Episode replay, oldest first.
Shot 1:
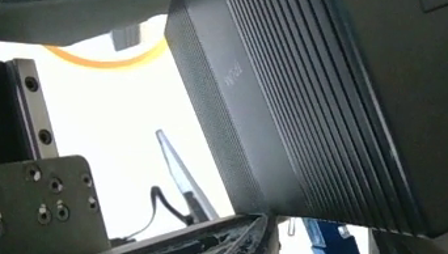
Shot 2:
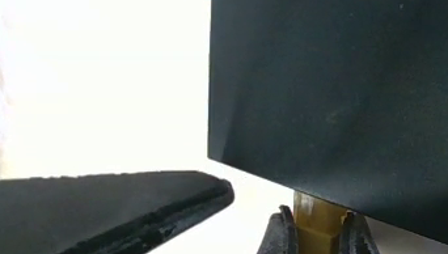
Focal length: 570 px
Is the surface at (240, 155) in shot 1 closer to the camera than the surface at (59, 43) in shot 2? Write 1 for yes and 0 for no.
1
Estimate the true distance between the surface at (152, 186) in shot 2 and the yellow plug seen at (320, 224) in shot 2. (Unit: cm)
Around 4.0 centimetres.
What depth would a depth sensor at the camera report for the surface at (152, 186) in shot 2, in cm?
Around 13.6 centimetres.
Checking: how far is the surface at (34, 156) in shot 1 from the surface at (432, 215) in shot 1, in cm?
Around 18.5 centimetres.
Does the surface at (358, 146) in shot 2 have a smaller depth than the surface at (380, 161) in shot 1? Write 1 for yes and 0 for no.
0
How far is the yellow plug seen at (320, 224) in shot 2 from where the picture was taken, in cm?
Around 12.9 centimetres.
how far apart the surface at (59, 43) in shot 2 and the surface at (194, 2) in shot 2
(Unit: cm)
Around 9.3 centimetres.
